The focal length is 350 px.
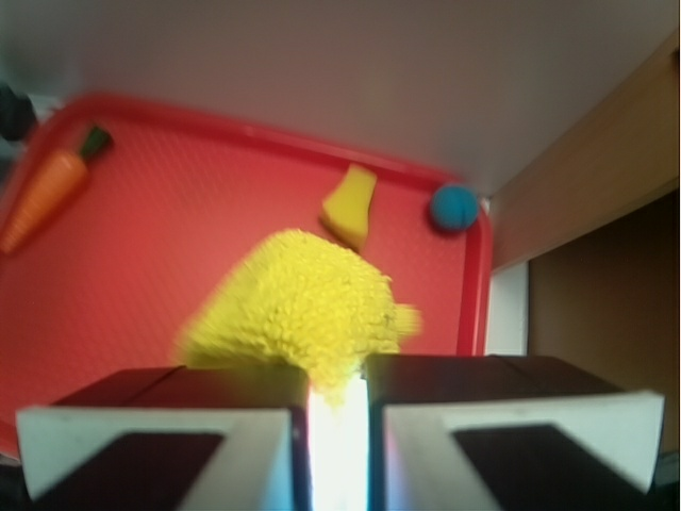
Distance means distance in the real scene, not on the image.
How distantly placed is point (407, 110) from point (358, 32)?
73 millimetres

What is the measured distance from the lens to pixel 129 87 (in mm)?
318

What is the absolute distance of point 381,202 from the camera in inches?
12.85

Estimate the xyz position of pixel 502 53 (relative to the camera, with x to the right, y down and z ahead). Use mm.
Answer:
(113, -131, 211)

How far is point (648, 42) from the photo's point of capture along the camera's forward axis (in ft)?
0.560

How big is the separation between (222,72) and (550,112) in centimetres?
25.3

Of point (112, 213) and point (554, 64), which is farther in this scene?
point (112, 213)

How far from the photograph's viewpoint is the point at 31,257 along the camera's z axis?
0.281m

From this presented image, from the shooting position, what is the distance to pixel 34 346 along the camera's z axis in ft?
0.863

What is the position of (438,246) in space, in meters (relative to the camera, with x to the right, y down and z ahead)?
(0.105, -0.013, 0.318)

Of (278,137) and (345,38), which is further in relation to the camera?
(278,137)

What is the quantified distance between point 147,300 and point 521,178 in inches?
12.99

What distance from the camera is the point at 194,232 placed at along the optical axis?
0.987 ft

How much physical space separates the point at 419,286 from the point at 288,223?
0.419 ft

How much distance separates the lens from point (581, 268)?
25.0 centimetres

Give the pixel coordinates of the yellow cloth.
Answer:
(303, 309)

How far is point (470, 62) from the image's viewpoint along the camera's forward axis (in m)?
0.223
